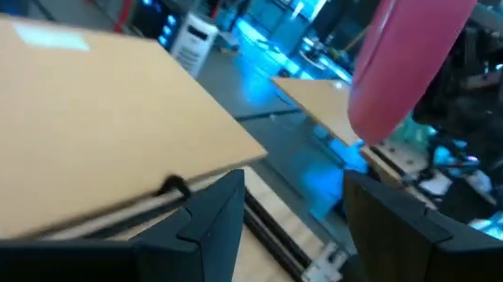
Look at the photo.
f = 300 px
How far the fingers are from the plate located at (419,44)? Measure in metres. Format: JSON Answer: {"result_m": 0.098}
